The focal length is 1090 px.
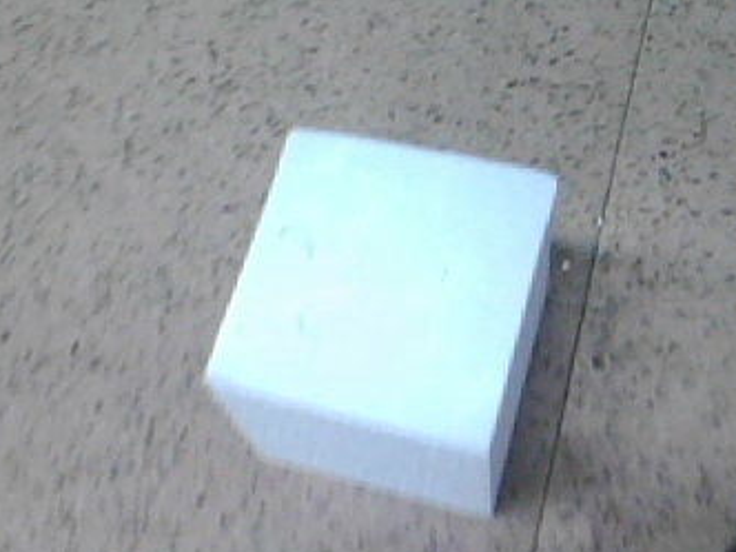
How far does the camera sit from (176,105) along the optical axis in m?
0.32

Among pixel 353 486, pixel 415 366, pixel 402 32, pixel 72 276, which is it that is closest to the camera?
pixel 415 366

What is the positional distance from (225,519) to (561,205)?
0.12 m

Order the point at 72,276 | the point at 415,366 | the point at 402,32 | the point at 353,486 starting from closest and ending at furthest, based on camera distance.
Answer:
1. the point at 415,366
2. the point at 353,486
3. the point at 72,276
4. the point at 402,32

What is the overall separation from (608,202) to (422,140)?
0.174 ft

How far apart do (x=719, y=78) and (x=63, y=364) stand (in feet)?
0.63

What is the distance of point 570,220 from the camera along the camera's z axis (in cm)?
28.9

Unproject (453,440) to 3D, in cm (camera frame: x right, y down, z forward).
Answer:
(1.6, 3.1, 20.7)

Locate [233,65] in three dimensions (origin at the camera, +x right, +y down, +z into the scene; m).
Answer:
(-0.039, -0.061, 0.320)

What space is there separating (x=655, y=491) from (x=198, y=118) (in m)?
0.16

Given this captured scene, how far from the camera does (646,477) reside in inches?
10.17

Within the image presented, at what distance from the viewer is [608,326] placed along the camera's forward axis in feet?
0.90

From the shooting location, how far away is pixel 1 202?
30.6 centimetres

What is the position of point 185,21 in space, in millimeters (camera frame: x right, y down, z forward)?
(-54, -75, 328)

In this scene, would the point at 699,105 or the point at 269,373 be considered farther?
the point at 699,105

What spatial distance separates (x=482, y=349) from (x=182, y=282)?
0.10 meters

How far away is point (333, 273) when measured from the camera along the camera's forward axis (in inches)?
8.87

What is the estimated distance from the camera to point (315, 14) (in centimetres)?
32.5

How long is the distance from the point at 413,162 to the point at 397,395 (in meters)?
0.05

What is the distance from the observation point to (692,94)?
30.1 cm

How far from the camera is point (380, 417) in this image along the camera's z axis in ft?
0.69

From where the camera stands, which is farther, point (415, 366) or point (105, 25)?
point (105, 25)

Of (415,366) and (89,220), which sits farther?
(89,220)
